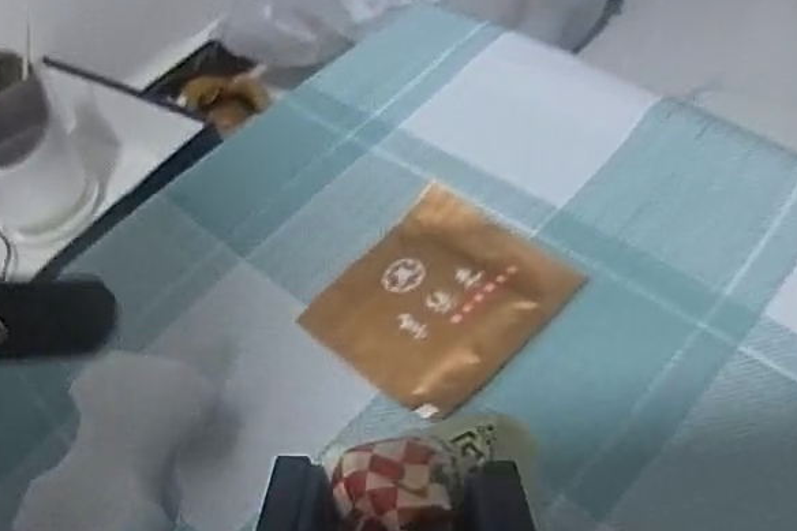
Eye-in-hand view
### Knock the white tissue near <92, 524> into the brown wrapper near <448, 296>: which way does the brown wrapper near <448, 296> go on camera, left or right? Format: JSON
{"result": "right"}

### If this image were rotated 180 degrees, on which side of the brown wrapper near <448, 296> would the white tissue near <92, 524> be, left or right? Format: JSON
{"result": "right"}

